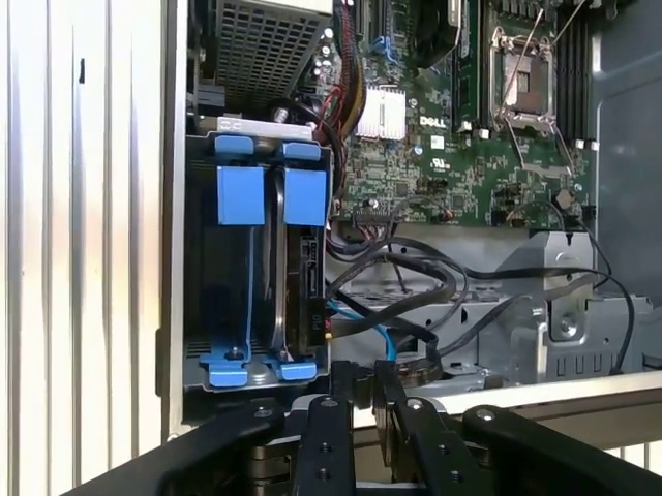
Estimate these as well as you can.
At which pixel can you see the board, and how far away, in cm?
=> (455,155), 37.8cm
